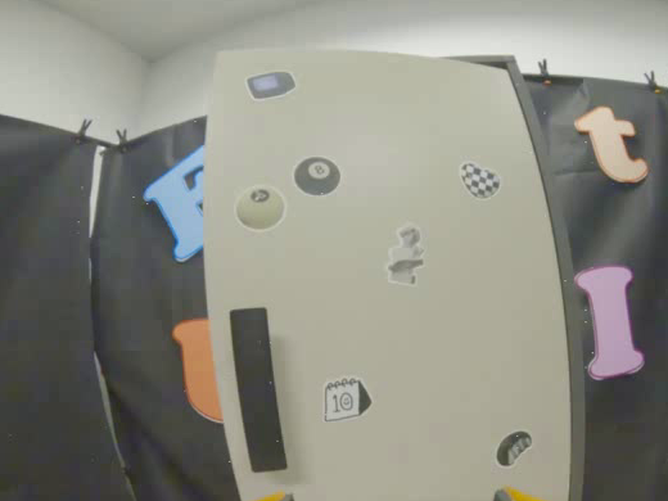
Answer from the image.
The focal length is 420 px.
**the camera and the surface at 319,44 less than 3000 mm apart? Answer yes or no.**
Yes

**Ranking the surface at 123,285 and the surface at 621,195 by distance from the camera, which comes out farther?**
The surface at 123,285

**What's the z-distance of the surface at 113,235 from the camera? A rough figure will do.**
Roughly 1163 mm

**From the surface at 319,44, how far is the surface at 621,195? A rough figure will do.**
Roughly 1128 mm

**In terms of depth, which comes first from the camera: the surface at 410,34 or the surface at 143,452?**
The surface at 143,452

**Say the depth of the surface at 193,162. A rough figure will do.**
Roughly 1182 mm

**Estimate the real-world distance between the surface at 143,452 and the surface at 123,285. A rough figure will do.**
Roughly 546 mm

